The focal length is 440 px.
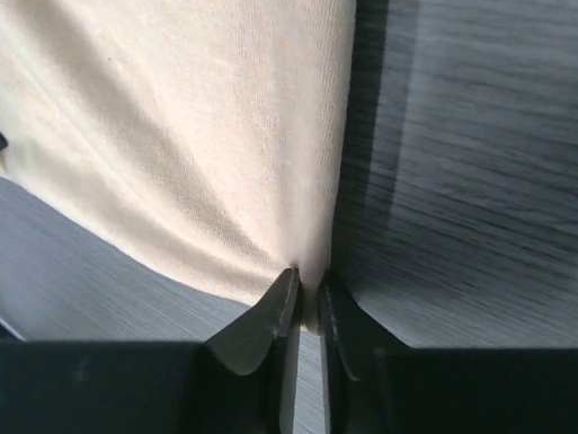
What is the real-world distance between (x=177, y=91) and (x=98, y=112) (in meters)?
0.045

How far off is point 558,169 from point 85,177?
0.198 meters

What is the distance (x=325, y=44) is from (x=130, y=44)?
0.081 m

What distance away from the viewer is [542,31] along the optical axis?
8.6cm

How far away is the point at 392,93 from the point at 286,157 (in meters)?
0.037

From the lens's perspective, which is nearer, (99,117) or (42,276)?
(99,117)

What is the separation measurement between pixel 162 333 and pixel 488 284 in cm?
18.9

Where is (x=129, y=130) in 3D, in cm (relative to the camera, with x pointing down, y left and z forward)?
(-3.3, 6.1, 17.3)

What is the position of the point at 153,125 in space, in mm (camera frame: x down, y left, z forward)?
(-34, 50, 167)

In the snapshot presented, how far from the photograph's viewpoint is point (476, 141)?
102 millimetres

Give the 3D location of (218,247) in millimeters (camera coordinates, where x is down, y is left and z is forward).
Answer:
(12, 26, 168)

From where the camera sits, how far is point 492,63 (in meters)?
0.094

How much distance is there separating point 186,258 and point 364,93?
0.105m

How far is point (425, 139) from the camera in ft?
0.361

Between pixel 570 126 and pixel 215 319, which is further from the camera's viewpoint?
pixel 215 319

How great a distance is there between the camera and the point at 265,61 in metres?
0.124

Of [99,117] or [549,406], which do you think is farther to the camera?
[99,117]

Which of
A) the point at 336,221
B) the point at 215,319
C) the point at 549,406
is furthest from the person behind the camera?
the point at 215,319

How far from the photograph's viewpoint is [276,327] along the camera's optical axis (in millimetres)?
92

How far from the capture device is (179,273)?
18.8 cm

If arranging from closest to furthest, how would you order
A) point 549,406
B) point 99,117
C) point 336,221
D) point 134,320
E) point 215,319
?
point 549,406
point 336,221
point 99,117
point 215,319
point 134,320

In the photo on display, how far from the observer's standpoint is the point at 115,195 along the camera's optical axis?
0.671 ft

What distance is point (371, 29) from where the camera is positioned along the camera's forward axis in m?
0.108
